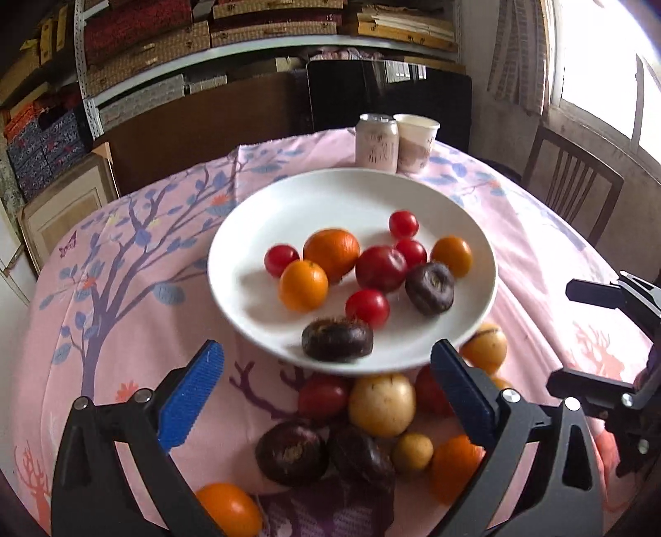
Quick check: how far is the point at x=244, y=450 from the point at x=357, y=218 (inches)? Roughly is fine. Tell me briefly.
About 10 inches, straight-line.
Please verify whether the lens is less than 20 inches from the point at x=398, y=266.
yes
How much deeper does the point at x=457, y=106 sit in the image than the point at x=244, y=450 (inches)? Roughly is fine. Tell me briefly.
It's 37 inches farther away.
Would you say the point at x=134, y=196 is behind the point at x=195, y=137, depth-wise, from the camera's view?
no
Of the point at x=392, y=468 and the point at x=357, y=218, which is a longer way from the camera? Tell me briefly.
The point at x=357, y=218, by depth.
